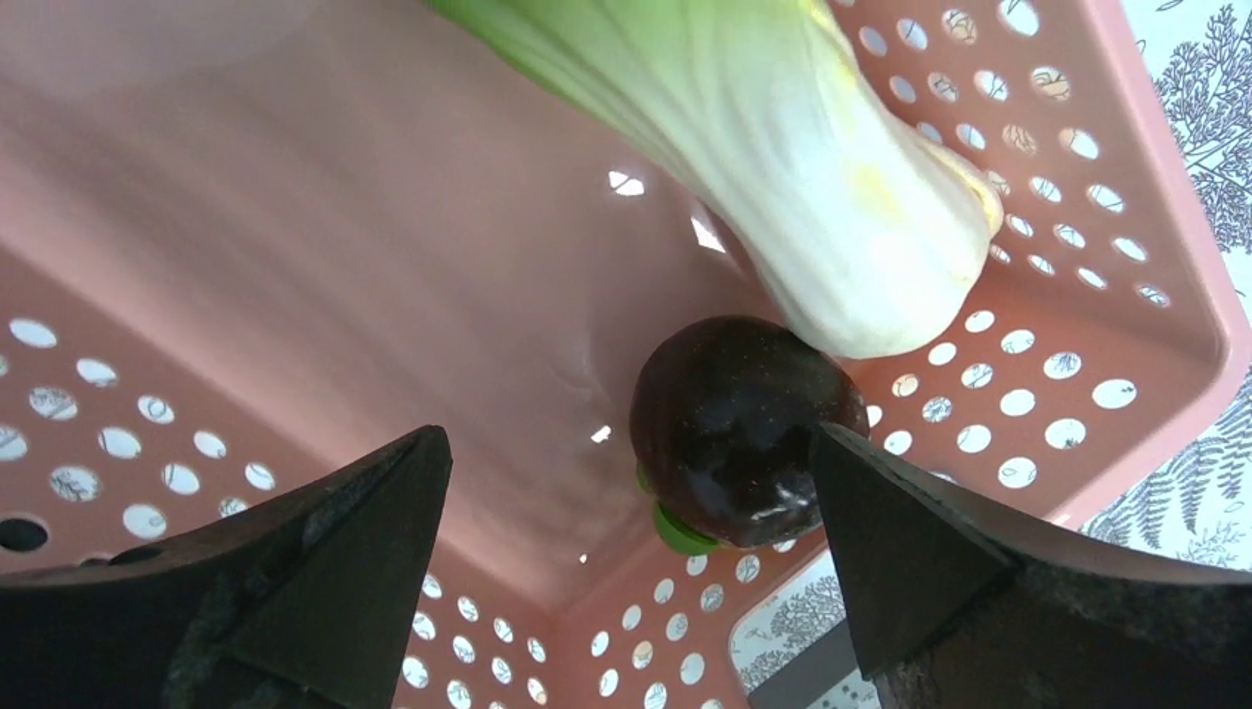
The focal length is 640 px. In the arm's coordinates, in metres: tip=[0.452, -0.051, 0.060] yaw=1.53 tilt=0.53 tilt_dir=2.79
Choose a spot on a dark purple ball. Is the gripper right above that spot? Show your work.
Dark purple ball: at (746, 430)
Spot straight below the gripper: (599, 358)
Error right in the picture ≈ 0.030 m
Error up in the picture ≈ -0.001 m
Picture right, in the arm's axes = (cos(yaw), sin(yaw)) = (cos(1.53), sin(1.53)) = (0.041, 0.999)
Picture up, in the arm's axes = (-sin(yaw), cos(yaw)) = (-0.999, 0.041)
Move = error right × picture right + error up × picture up = 0.030 × (0.041, 0.999) + (-0.001) × (-0.999, 0.041) = (0.002, 0.030) m
Goal = tip + move = (0.452, -0.051) + (0.002, 0.030) = (0.454, -0.021) m
Distance to move = √(0.002² + 0.030²) = 0.030 m
Lined up (within 0.02 m)? 0.030 ≥ 0.02, so no
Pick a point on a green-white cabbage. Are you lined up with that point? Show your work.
Green-white cabbage: at (798, 164)
Spot straight below the gripper: (599, 358)
Error right in the picture ≈ 0.036 m
Error up in the picture ≈ 0.061 m
Picture right, in the arm's axes = (cos(yaw), sin(yaw)) = (cos(1.53), sin(1.53)) = (0.041, 0.999)
Picture up, in the arm's axes = (-sin(yaw), cos(yaw)) = (-0.999, 0.041)
Move = error right × picture right + error up × picture up = 0.036 × (0.041, 0.999) + 0.061 × (-0.999, 0.041) = (-0.059, 0.038) m
Goal = tip + move = (0.452, -0.051) + (-0.059, 0.038) = (0.393, -0.013) m
Distance to move = √((-0.059)² + 0.038²) = 0.070 m
Lined up (within 0.02 m)? 0.070 ≥ 0.02, so no
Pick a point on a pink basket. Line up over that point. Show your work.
Pink basket: at (297, 222)
Spot straight below the gripper: (599, 358)
Error right in the picture ≈ -0.080 m
Error up in the picture ≈ 0.046 m
Picture right, in the arm's axes = (cos(yaw), sin(yaw)) = (cos(1.53), sin(1.53)) = (0.041, 0.999)
Picture up, in the arm's axes = (-sin(yaw), cos(yaw)) = (-0.999, 0.041)
Move = error right × picture right + error up × picture up = -0.080 × (0.041, 0.999) + 0.046 × (-0.999, 0.041) = (-0.049, -0.078) m
Goal = tip + move = (0.452, -0.051) + (-0.049, -0.078) = (0.403, -0.129) m
Distance to move = √((-0.049)² + (-0.078)²) = 0.092 m
Already lined up (within 0.02 m)? 0.092 ≥ 0.02, so no
